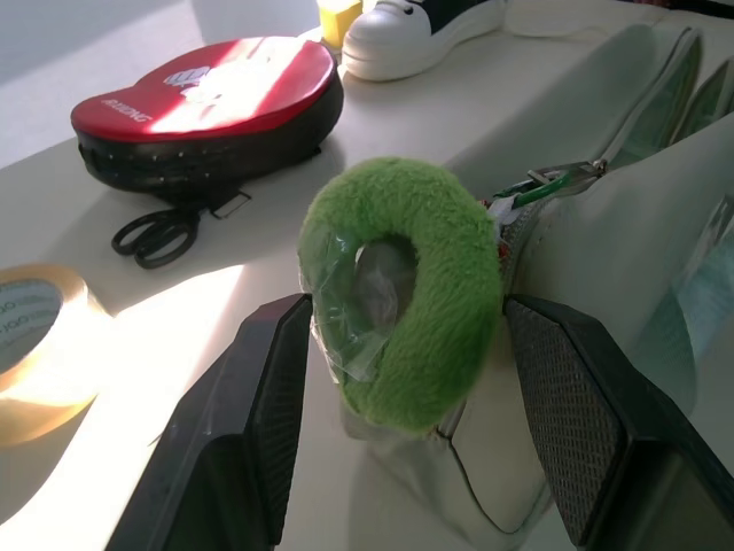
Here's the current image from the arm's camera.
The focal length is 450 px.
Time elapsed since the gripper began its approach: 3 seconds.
(1) Work out how far the keychain at (401, 288) is from the camera's viewpoint. Answer in mm.
Solution: 114
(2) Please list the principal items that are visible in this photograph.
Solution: The visible items include a green plush ring with a metal clip, a roll of tape, black scissor-like handles, a red and black padded item, a white shoe-like object and a pale item with zippers.
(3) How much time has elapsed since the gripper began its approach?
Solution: The elapsed time is 3 seconds.
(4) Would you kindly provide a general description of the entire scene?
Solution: Two dark gripper jaws extend into the view on either side of a fuzzy green ring. Various items rest around it on a pale surface, including a roll of tape and a rounded red and black item. Bright light falls across the left side, leaving sharply defined shadows.
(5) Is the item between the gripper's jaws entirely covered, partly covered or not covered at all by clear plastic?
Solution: It is partly covered by clear plastic.
